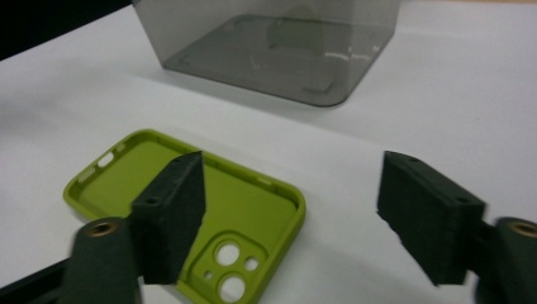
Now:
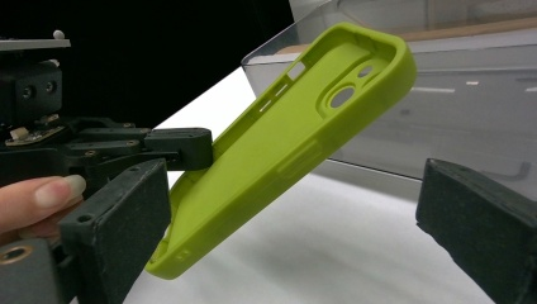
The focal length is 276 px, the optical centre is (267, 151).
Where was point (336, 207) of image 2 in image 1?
[194, 111]
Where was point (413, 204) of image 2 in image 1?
[251, 109]
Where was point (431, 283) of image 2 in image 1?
[241, 155]
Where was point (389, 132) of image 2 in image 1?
[236, 47]
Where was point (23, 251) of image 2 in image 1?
on the gripper
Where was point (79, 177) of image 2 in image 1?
out of view
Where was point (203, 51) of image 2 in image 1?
out of view
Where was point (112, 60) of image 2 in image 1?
out of view
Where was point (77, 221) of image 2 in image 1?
on the gripper
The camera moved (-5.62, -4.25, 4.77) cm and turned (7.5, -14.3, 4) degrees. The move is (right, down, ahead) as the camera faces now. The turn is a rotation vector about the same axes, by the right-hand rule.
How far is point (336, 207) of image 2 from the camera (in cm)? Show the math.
Same point in image 1: (194, 111)
Lens distortion: small
Without the rotation = (194, 111) rotated by (-7.5, 14.3, -4) degrees = (264, 151)
Disparity in x = 264 - 336 = -72 px
Pixels from centre = 264 - 267 = -3 px
Depth = (focal length * move right - pixels from centre * move ahead) / disparity = (276 * (-5.62) - (-3) * 4.77) / (-72) = (-1551.12 - (-14.31)) / (-72) = -1536.81 / (-72) = 21.3 cm
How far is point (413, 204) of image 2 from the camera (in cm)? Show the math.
Same point in image 1: (251, 109)
Lens distortion: small
Without the rotation = (251, 109) rotated by (-7.5, 14.3, -4) degrees = (319, 144)
Disparity in x = 319 - 413 = -94 px
Pixels from centre = 319 - 267 = 52 px
Depth = (focal length * move right - pixels from centre * move ahead) / disparity = (276 * (-5.62) - 52 * 4.77) / (-94) = (-1551.12 - 248.04) / (-94) = -1799.16 / (-94) = 19.1 cm
